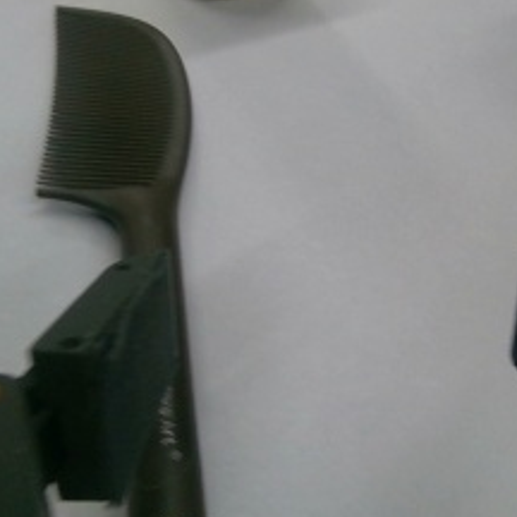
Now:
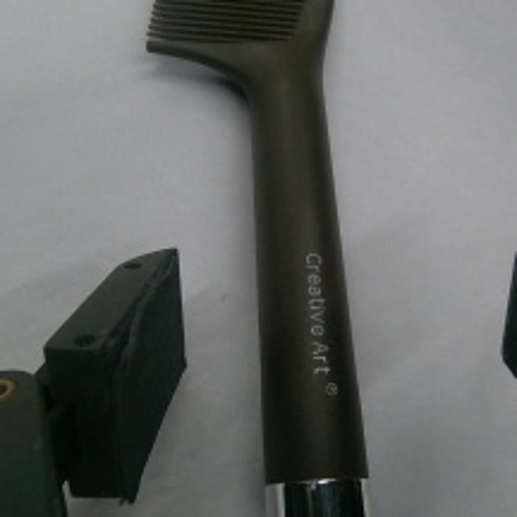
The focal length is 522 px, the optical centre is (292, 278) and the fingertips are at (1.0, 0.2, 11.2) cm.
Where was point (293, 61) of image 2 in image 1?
[154, 201]
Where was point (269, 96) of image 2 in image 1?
[135, 229]
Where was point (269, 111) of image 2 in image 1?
[135, 241]
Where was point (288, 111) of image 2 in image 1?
[149, 241]
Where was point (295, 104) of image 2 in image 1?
[155, 235]
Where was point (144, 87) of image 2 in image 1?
[34, 223]
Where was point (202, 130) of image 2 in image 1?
[81, 256]
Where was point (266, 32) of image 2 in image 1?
[133, 178]
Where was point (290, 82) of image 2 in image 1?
[152, 218]
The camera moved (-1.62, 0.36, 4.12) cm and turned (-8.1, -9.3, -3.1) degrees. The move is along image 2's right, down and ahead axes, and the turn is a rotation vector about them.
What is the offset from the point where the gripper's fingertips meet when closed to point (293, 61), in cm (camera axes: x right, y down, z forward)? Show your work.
Same point in image 1: (154, 201)
Lens distortion: small
With the camera's turn undone = (154, 201) rotated by (8.1, 9.3, 3.1) degrees = (245, 122)
Disparity in y = 122 − 61 = 61 px
Pixels from centre = 122 − 278 = -156 px
Depth = (focal length × move down − pixels from centre × move ahead) ÷ disparity = (522 × 0.36 − (-156) × 4.12) ÷ 61 = (187.92 − (-642.72)) ÷ 61 = 830.64 ÷ 61 = 13.6 cm
Right of the camera = (x − centre x) × depth ÷ focal length = (293 − 292) × 13.6 ÷ 522 = 0.0 cm
Down from the camera = (y − centre y) × depth ÷ focal length = (61 − 278) × 13.6 ÷ 522 = -5.7 cm
From the fingertips = (right, down, depth) − fingertips = (0.0, -5.7, 13.6) − (1.0, 0.2, 11.2) = (-1.0, -5.9, 2.4) cm
Between the fingers? no
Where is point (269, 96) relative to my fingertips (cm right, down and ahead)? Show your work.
Same point in image 1: (135, 229)
Lens distortion: small
With the camera's turn undone = (135, 229) rotated by (8.1, 9.3, 3.1) degrees = (226, 150)
Disparity in y = 150 − 96 = 54 px
Pixels from centre = 150 − 278 = -128 px
Depth = (focal length × move down − pixels from centre × move ahead) ÷ disparity = (522 × 0.36 − (-128) × 4.12) ÷ 54 = (187.92 − (-527.36)) ÷ 54 = 715.28 ÷ 54 = 13.2 cm
Right of the camera = (x − centre x) × depth ÷ focal length = (269 − 292) × 13.2 ÷ 522 = -0.6 cm
Down from the camera = (y − centre y) × depth ÷ focal length = (96 − 278) × 13.2 ÷ 522 = -4.6 cm
From the fingertips = (right, down, depth) − fingertips = (-0.6, -4.6, 13.2) − (1.0, 0.2, 11.2) = (-1.6, -4.8, 2.0) cm
Between the fingers? no
